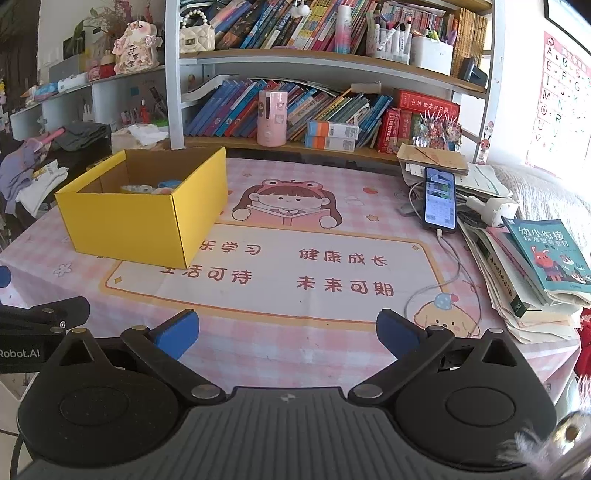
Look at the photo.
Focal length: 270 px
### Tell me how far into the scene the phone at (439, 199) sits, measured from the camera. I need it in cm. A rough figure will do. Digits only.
51

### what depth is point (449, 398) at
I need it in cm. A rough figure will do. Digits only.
5

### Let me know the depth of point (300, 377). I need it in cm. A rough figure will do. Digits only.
26

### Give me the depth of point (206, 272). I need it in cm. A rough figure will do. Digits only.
37

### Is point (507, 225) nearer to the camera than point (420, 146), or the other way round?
point (507, 225)

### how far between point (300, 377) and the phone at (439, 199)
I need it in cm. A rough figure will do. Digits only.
45

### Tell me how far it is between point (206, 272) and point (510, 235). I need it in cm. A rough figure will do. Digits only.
52

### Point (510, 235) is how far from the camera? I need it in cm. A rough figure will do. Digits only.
37

